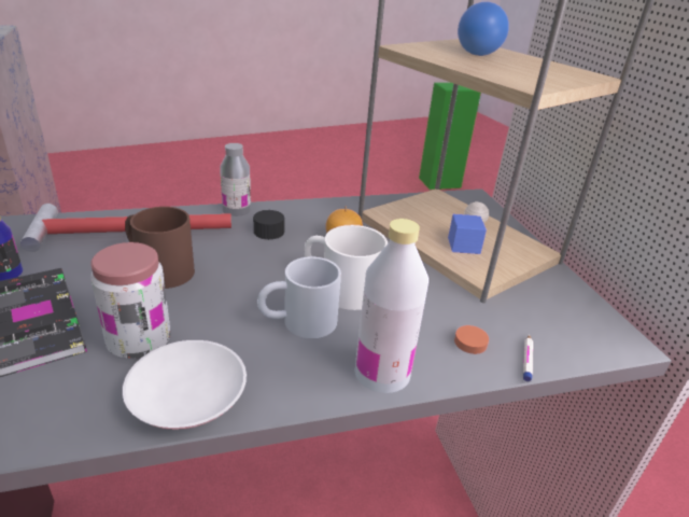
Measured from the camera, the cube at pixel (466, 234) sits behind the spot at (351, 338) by 151 mm.
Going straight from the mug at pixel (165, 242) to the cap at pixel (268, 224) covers 198 mm.
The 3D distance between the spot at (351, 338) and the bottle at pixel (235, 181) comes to 379 mm.
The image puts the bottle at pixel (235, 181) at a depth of 917 mm.
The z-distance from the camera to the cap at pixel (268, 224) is 877 mm.
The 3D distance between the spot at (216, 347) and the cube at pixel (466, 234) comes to 434 mm.
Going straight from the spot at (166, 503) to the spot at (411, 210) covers 961 mm.
